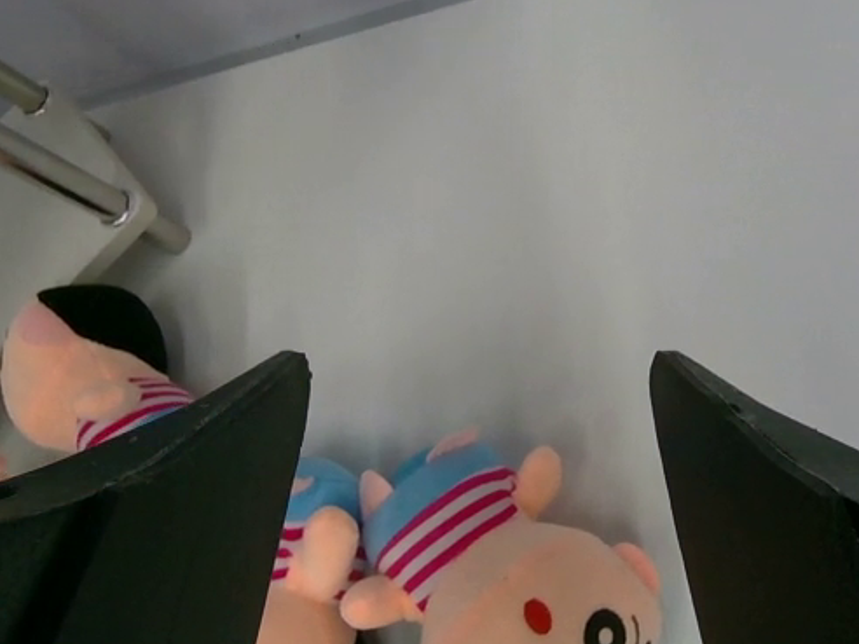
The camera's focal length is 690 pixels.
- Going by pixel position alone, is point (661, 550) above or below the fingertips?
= below
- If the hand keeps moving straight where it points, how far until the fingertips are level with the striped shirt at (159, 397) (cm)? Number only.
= 13.3
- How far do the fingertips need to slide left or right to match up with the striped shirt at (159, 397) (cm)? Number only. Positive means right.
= -20.6
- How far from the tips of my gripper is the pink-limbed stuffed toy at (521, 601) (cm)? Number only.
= 19.1
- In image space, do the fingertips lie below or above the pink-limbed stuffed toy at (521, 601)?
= above
